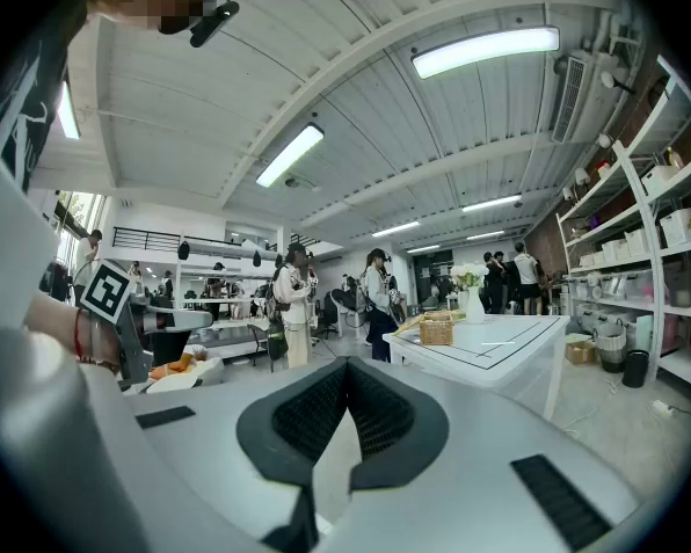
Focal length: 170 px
Quick one: the spot at pixel (308, 173) nearer the lens than the spot at pixel (273, 201)?
Answer: Yes
Between the spot at pixel (281, 268) and the spot at pixel (437, 220), how much farther out is the latter? Round it. Write numbers in words.
Answer: Two hundred forty-eight centimetres
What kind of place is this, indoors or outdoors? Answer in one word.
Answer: Indoors
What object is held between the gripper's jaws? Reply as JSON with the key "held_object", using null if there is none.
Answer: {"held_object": null}
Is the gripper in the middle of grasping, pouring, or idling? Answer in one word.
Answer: Idling
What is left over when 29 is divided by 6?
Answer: A remainder of 5
Find the distance between the wicker basket at (437, 330) and the camera. Round it. Write numbers in words.
Answer: Sixty centimetres
Where along the depth axis is the white table at (496, 346), counting from the camera? Round it. Write numbers in words.
Answer: Forty-eight centimetres
